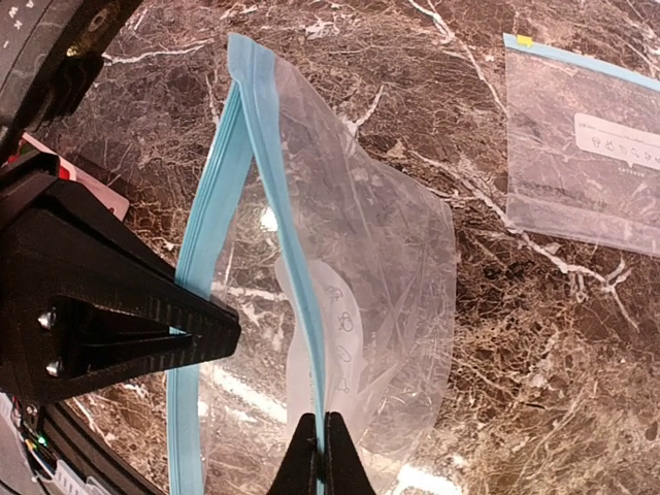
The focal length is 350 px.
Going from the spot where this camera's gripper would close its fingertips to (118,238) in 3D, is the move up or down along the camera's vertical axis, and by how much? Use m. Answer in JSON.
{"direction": "up", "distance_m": 0.055}

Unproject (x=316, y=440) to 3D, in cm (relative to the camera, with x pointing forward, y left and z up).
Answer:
(7.7, 0.1, -4.7)

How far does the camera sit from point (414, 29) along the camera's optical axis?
26.9 cm

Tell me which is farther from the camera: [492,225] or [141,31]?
[141,31]

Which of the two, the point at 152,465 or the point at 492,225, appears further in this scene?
the point at 152,465

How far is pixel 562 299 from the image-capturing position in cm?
21.1

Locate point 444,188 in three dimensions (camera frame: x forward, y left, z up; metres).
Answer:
(0.243, -0.090, 0.043)

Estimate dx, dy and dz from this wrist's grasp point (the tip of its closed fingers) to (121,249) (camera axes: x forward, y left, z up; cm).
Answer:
(0.0, 6.0, 5.2)

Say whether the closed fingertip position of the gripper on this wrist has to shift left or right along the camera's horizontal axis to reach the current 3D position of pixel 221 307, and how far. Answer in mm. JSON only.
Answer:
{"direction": "left", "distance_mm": 33}

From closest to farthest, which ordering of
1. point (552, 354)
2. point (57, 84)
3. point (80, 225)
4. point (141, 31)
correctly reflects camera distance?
point (57, 84) < point (80, 225) < point (552, 354) < point (141, 31)

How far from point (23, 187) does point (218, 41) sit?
30.5cm

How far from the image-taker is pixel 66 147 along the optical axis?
35.0 centimetres

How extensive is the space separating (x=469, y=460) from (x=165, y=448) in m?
0.25

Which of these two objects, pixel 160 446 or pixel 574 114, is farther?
pixel 160 446

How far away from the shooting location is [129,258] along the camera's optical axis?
96mm

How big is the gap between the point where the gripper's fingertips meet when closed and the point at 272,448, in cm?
18.2

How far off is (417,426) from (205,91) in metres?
0.34

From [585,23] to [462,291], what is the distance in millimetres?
303

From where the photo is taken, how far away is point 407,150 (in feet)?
0.83

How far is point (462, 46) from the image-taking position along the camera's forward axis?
0.26 m

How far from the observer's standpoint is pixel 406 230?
0.24 metres

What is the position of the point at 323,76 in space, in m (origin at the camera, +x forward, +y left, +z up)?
(0.280, -0.003, 0.147)

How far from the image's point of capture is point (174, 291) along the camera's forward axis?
0.325 feet

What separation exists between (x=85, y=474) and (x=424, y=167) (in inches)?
18.08

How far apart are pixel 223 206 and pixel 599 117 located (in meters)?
0.31

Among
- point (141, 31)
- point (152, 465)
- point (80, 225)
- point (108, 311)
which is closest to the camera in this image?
point (80, 225)

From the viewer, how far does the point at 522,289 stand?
0.722 feet
